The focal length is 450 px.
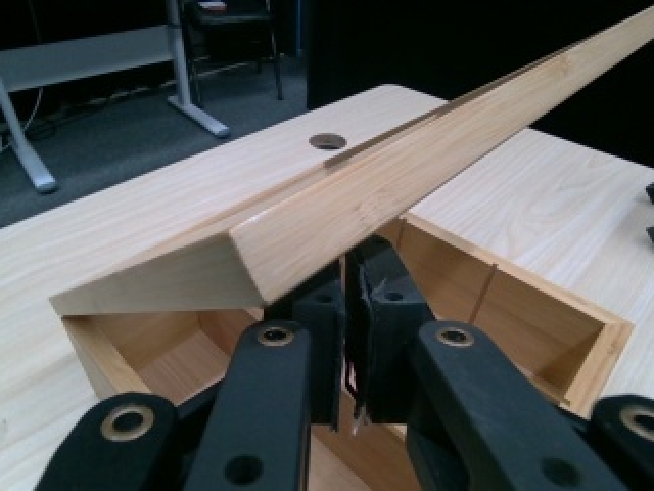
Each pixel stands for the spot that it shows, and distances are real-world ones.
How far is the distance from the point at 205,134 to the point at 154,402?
6.759 ft

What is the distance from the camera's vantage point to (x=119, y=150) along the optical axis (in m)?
1.82

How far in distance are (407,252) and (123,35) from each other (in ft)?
6.51

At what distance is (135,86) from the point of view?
2.34 m

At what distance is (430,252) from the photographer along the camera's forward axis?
0.32m

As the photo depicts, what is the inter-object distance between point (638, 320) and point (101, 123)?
7.161 ft

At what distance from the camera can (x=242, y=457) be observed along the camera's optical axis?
48 millimetres

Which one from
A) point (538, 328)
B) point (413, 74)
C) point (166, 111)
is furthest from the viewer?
point (166, 111)

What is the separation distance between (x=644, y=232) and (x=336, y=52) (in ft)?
4.55

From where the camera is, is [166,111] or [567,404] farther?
[166,111]

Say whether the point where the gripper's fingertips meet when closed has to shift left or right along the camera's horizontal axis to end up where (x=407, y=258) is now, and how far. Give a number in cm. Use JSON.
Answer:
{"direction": "right", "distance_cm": 5.8}

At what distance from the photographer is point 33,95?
1.90 metres

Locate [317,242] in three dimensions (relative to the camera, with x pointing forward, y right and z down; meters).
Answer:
(0.073, -0.002, 0.000)

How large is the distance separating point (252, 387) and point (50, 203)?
1.73m

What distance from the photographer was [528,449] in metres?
0.05

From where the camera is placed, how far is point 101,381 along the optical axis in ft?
0.76

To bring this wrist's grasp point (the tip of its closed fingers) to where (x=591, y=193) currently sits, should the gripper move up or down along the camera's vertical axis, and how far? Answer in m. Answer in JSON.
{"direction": "up", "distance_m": 0.068}

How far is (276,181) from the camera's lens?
0.51 meters

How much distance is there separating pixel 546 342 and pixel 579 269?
16.0cm

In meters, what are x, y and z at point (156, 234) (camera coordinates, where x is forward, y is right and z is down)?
(0.416, -0.164, -0.011)

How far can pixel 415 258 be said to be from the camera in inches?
13.20

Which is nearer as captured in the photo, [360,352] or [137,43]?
[360,352]

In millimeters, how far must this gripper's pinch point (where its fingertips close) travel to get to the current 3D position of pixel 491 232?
377

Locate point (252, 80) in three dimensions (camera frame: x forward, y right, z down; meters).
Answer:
(2.625, -0.449, -0.982)

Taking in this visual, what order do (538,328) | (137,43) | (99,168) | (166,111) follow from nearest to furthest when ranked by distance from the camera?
(538,328) → (99,168) → (137,43) → (166,111)

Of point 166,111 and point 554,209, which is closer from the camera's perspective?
point 554,209

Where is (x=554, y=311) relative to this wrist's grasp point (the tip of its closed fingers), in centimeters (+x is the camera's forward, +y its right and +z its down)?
(16.7, 13.7, 3.3)
